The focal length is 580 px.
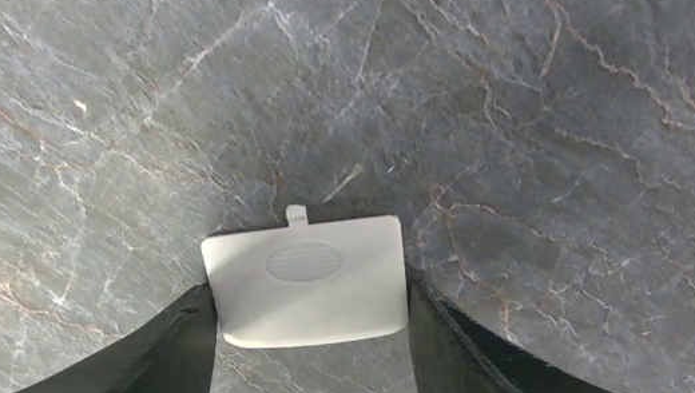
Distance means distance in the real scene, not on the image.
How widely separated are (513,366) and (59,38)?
109mm

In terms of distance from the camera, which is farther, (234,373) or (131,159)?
(234,373)

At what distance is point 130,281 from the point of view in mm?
148

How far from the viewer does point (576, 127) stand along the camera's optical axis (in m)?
0.132

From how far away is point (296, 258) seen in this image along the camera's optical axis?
141 mm

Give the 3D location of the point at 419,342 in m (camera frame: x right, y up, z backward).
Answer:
(0.016, -0.034, -0.132)

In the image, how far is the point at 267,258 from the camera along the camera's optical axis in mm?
141

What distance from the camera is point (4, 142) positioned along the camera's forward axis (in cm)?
12.9

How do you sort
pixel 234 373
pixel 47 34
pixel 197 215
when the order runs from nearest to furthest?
pixel 47 34, pixel 197 215, pixel 234 373

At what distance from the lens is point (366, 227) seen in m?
0.139

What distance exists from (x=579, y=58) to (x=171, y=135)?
9.0cm

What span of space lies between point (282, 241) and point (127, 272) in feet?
0.140

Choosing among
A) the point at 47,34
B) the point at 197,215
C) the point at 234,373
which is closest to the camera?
the point at 47,34

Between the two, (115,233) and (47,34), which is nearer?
(47,34)

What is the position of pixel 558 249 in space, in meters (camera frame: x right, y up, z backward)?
(0.052, -0.013, -0.147)

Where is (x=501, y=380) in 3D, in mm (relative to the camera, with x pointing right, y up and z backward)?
(22, -27, -84)

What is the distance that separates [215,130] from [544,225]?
0.268ft

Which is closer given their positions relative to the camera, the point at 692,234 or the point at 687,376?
the point at 692,234

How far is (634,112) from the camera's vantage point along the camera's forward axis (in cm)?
13.1

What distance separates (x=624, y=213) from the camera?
0.142 m

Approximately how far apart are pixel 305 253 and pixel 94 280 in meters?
0.057

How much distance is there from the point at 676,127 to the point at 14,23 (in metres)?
0.144

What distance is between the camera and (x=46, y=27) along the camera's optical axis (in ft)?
0.386
